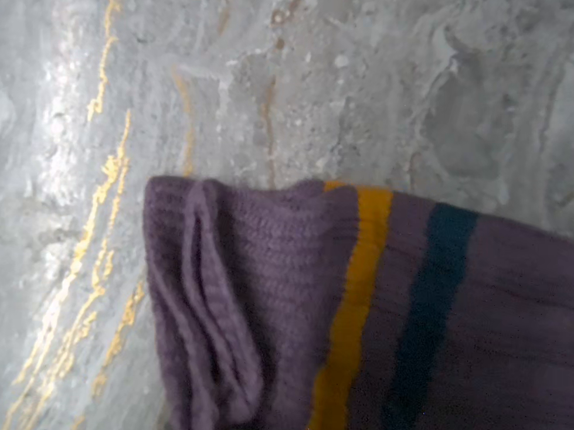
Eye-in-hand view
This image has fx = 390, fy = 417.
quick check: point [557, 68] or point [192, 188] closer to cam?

Point [192, 188].

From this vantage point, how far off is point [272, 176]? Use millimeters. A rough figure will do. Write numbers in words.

One hundred five millimetres.

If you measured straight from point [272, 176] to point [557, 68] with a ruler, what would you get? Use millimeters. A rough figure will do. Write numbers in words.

Seventy-nine millimetres.

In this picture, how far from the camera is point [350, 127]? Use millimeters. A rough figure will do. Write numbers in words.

One hundred nine millimetres.

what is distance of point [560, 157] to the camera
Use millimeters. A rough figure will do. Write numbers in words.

One hundred twenty-one millimetres.

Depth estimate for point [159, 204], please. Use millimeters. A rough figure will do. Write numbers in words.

Ninety-five millimetres.

